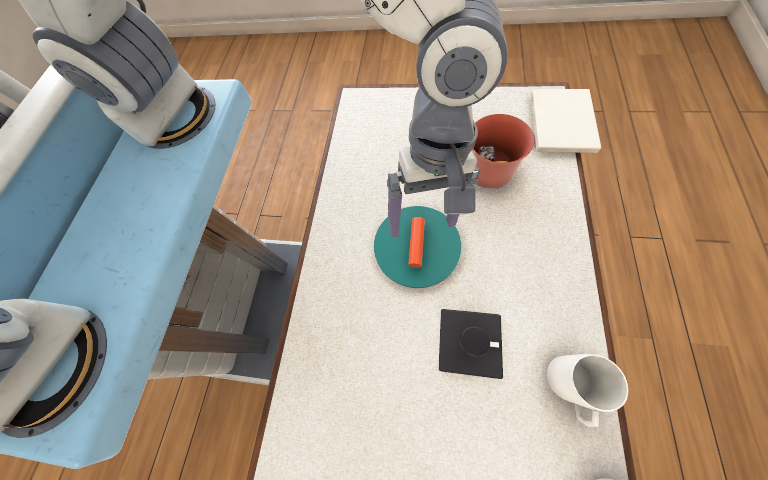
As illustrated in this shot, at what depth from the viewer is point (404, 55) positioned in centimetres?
192.7

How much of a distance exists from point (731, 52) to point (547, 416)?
2496mm

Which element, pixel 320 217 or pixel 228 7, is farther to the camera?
pixel 228 7

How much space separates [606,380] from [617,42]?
7.354 ft

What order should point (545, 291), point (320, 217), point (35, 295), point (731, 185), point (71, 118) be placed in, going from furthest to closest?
1. point (731, 185)
2. point (320, 217)
3. point (545, 291)
4. point (71, 118)
5. point (35, 295)

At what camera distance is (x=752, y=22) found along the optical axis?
5.263 ft

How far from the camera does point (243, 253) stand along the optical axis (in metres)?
0.933

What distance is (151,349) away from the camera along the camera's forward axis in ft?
1.149

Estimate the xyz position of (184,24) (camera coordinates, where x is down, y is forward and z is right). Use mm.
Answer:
(-1642, 2187, -1520)

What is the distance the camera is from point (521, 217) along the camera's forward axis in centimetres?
60.3

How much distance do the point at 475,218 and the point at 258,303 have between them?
92.4 centimetres

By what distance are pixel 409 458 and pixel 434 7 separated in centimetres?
57.8

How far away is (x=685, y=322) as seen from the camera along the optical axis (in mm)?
1154

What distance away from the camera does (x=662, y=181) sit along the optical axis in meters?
1.393

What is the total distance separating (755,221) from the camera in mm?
1275

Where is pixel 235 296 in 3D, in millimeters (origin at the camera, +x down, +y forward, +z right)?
(205, 1042, -539)

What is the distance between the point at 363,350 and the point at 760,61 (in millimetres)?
2589

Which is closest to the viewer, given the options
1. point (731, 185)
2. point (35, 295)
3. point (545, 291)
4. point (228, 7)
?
point (35, 295)

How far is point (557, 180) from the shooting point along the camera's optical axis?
627 millimetres

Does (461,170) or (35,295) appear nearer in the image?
(461,170)

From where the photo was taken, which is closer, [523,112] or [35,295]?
[35,295]

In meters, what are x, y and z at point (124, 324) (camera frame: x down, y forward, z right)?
(0.098, 0.331, -0.300)

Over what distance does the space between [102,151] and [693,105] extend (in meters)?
2.433
